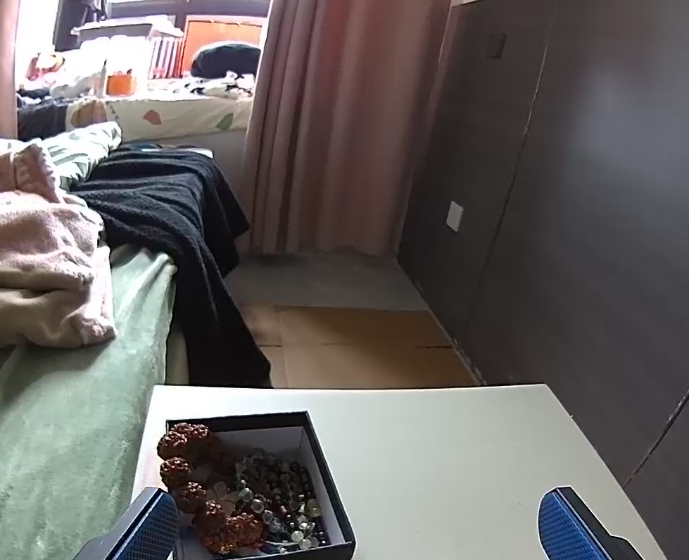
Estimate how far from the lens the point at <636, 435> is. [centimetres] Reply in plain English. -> Measured from the camera, the point at <636, 435> is 63.7 centimetres away.
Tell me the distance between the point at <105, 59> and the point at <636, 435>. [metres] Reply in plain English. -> A string stretched from the point at <105, 59> to the point at <636, 435> would measure 2.114 metres.
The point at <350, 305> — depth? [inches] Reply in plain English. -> Looking through the camera, the point at <350, 305> is about 59.9 inches away.
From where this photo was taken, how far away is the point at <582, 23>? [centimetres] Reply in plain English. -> The camera is separated from the point at <582, 23> by 82.4 centimetres.
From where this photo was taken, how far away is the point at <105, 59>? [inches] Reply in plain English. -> In camera coordinates, the point at <105, 59> has a depth of 56.7 inches.
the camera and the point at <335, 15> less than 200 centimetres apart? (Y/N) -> Y
